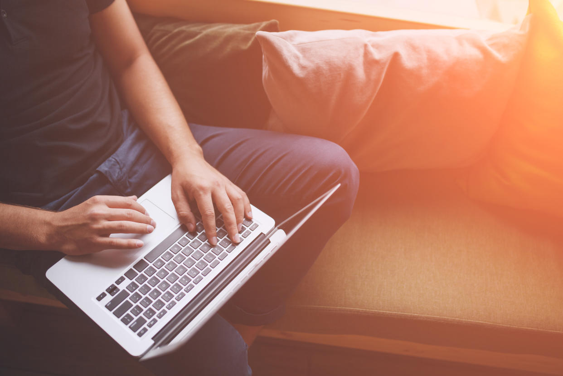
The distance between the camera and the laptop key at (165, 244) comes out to 734 millimeters.
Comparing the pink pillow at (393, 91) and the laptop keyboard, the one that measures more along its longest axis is the pink pillow.
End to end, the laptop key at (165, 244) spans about 83 millimeters.
